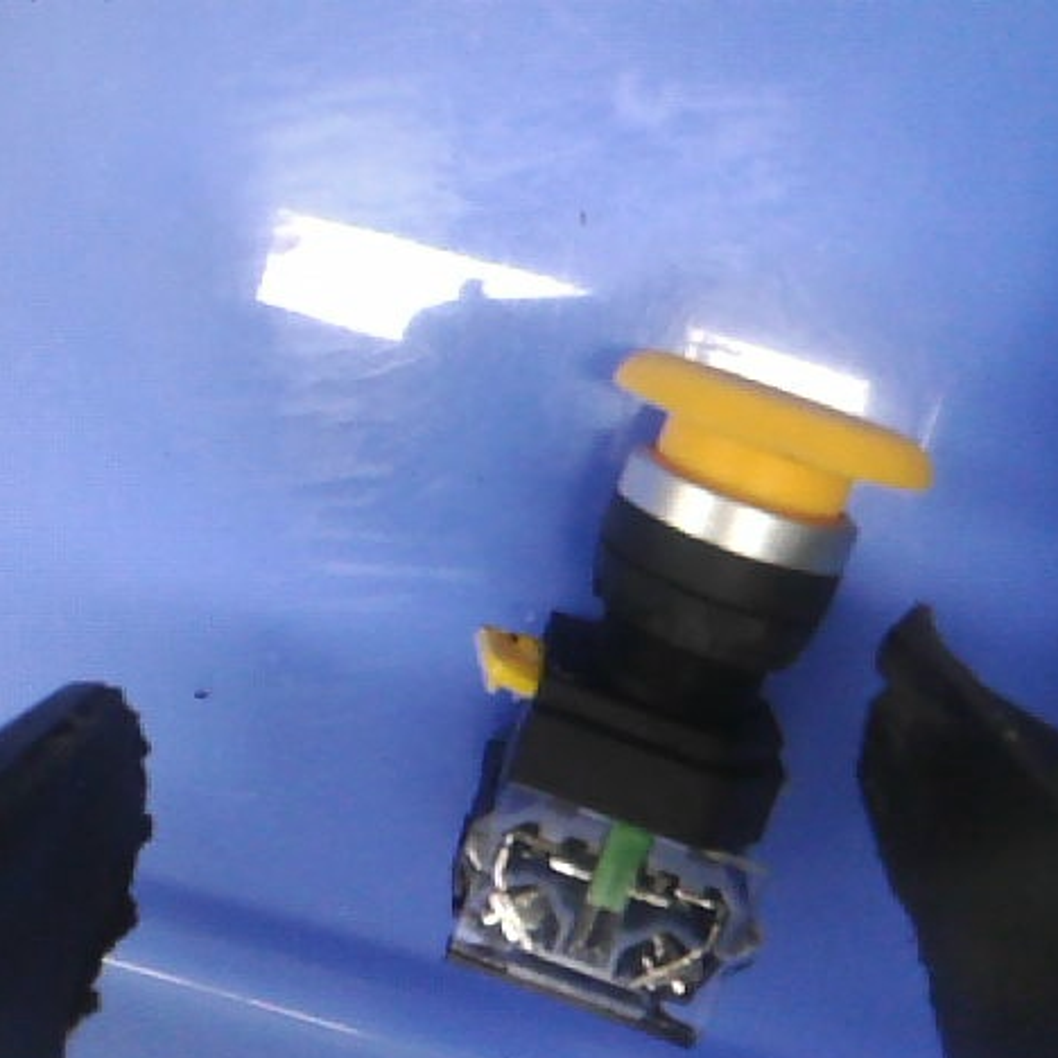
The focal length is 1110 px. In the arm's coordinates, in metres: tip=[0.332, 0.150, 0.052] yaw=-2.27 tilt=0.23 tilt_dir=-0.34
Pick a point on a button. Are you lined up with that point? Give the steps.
Button: at (681, 701)
Going straight down, the gripper lands at: (508, 748)
Error right in the image ≈ 0.021 m
Error up in the image ≈ 0.006 m
Image right, in the arm's axes = (cos(yaw), sin(yaw)) = (cos(-2.27), sin(-2.27)) = (-0.644, -0.765)
Image up, in the arm's axes = (-sin(yaw), cos(yaw)) = (0.765, -0.644)
Move = error right * image right + error up * image up = 0.021 * (-0.644, -0.765) + 0.006 * (0.765, -0.644) = (-0.009, -0.020) m
Target = tip + move = (0.332, 0.150) + (-0.009, -0.020) = (0.323, 0.130) m
Length of the move = sqrt((-0.009)^2 + (-0.020)^2) = 0.022 m
Lined up (within 0.02 m)? 0.022 >= 0.02, so no
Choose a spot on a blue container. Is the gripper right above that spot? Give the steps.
Blue container: at (231, 453)
Going straight down, the gripper lands at: (508, 748)
Error right in the image ≈ -0.042 m
Error up in the image ≈ 0.031 m
Image right, in the arm's axes = (cos(yaw), sin(yaw)) = (cos(-2.27), sin(-2.27)) = (-0.644, -0.765)
Image up, in the arm's axes = (-sin(yaw), cos(yaw)) = (0.765, -0.644)
Move = error right * image right + error up * image up = -0.042 * (-0.644, -0.765) + 0.031 * (0.765, -0.644) = (0.051, 0.012) m
Target = tip + move = (0.332, 0.150) + (0.051, 0.012) = (0.383, 0.162) m
Length of the move = sqrt(0.051^2 + 0.012^2) = 0.052 m
Lined up (within 0.02 m)? 0.052 >= 0.02, so no
